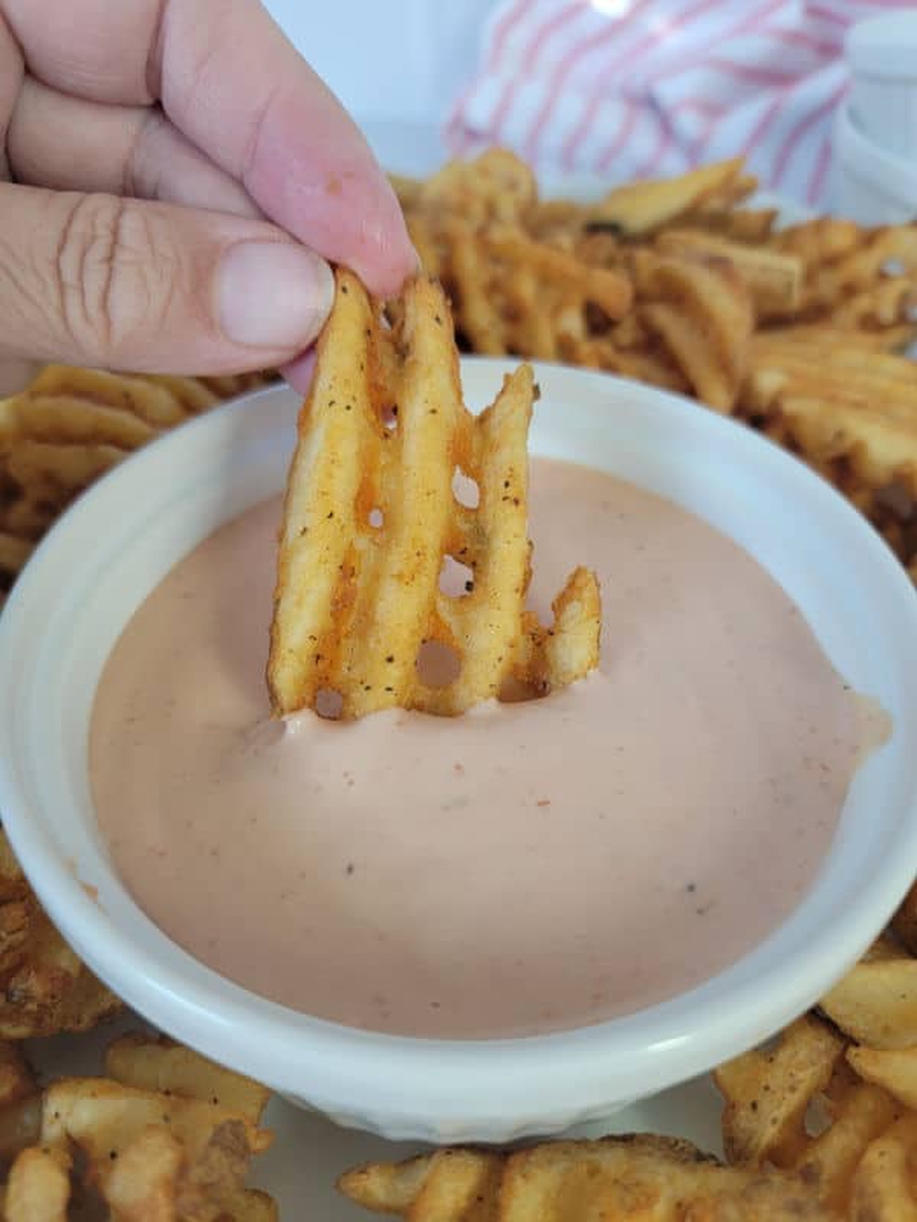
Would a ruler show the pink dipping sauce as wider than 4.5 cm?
yes
